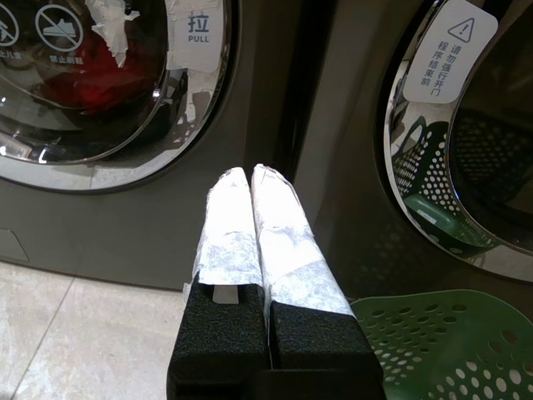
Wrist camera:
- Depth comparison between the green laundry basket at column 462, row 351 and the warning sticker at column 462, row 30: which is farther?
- the green laundry basket
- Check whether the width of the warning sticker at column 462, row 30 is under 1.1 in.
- no
